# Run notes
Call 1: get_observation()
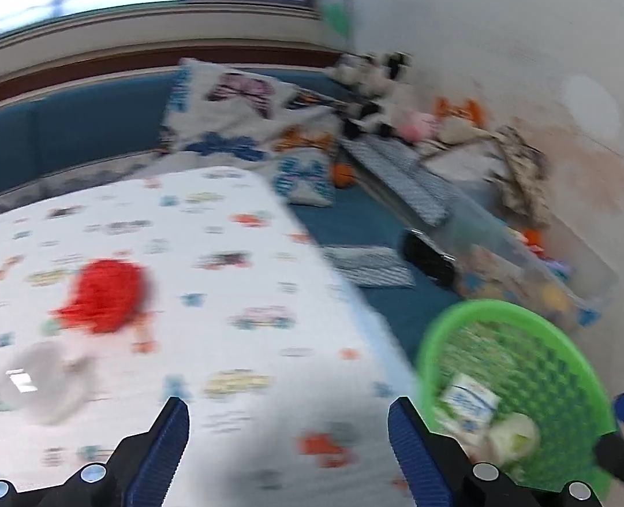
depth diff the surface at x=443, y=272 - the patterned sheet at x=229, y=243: 45.7 centimetres
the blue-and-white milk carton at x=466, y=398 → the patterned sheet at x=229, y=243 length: 33.2 centimetres
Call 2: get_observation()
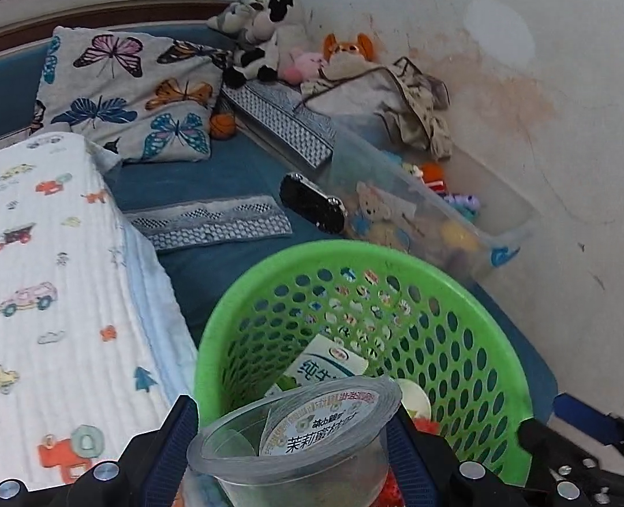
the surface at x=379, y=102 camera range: 83.2 centimetres
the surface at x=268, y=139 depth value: 103.7 centimetres
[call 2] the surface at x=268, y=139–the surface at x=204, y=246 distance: 47.6 centimetres
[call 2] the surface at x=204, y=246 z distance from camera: 70.6 centimetres
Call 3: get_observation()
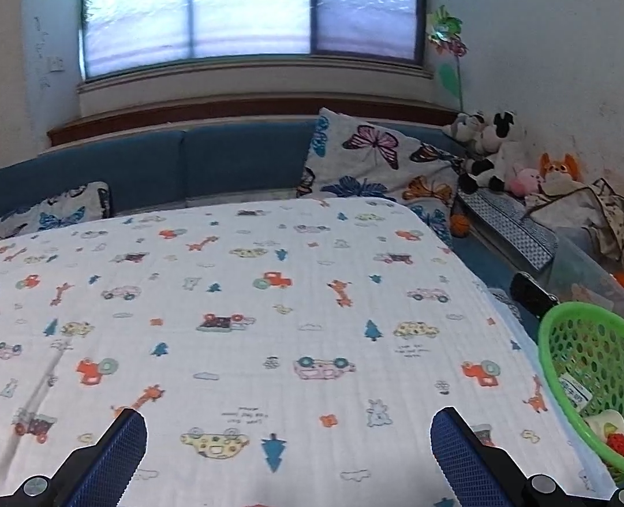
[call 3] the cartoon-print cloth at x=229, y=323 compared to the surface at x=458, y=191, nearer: the cartoon-print cloth at x=229, y=323
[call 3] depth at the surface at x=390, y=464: 21.8 centimetres
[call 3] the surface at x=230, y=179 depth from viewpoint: 129.6 centimetres
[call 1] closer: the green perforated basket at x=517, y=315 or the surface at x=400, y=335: the green perforated basket at x=517, y=315
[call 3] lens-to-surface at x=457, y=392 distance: 27.7 centimetres
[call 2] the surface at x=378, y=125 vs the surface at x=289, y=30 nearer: the surface at x=378, y=125
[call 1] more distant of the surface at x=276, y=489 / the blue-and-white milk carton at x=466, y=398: the blue-and-white milk carton at x=466, y=398
